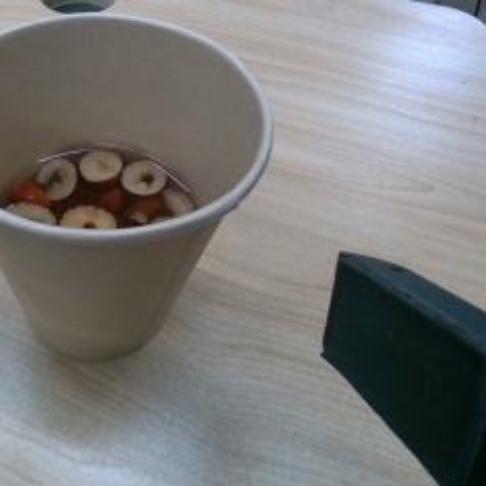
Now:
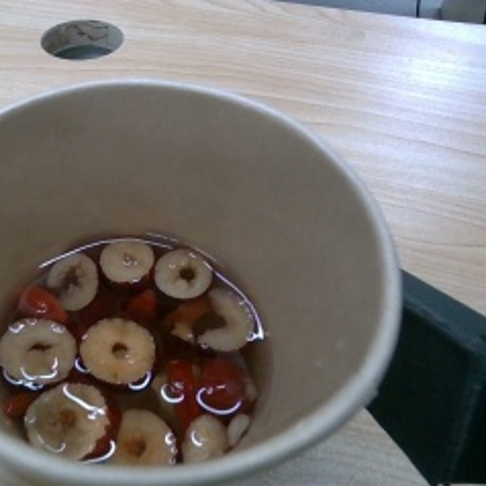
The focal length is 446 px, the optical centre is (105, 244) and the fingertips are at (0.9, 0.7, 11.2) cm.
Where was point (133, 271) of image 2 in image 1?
[104, 173]
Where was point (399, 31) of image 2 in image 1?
[366, 7]
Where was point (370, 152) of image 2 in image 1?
[322, 109]
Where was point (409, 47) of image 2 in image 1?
[373, 22]
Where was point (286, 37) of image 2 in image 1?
[265, 6]
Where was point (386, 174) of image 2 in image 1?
[335, 129]
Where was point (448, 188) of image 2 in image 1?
[383, 143]
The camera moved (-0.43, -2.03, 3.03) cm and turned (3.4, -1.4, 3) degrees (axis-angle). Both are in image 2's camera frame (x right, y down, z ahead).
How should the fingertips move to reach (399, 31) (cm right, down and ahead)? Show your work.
Same point in image 1: (366, 7)
Lens distortion: small
Without the rotation = (366, 7) rotated by (-3.4, 1.4, -3) degrees = (361, 24)
Parallax in x = 361 - 399 = -38 px
Pixels from centre = 361 - 105 = 256 px
Depth = (focal length · move right - pixels from centre · move ahead) / parallax = (446 · (-0.43) - 256 · 3.03) / (-38) = (-191.78 - 775.68) / (-38) = -967.46 / (-38) = 25.5 cm
Right of the camera ≈ 17.0 cm
Down from the camera ≈ -12.3 cm
Offset = (right, down, depth) - fingertips = (17.0, -12.3, 25.5) - (0.9, 0.7, 11.2) = (16.1, -13.0, 14.3) cm
Would the fingertips close on that exact spot? no
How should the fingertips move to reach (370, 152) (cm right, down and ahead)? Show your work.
Same point in image 1: (322, 109)
Lens distortion: small
Without the rotation = (322, 109) rotated by (-3.4, 1.4, -3) degrees = (325, 125)
Parallax in x = 325 - 370 = -45 px
Pixels from centre = 325 - 105 = 220 px
Depth = (focal length · move right - pixels from centre · move ahead) / parallax = (446 · (-0.43) - 220 · 3.03) / (-45) = (-191.78 - 666.6) / (-45) = -858.38 / (-45) = 19.1 cm
Right of the camera ≈ 11.5 cm
Down from the camera ≈ -4.0 cm
Offset = (right, down, depth) - fingertips = (11.5, -4.0, 19.1) - (0.9, 0.7, 11.2) = (10.6, -4.7, 7.9) cm
Would the fingertips close on that exact spot? no
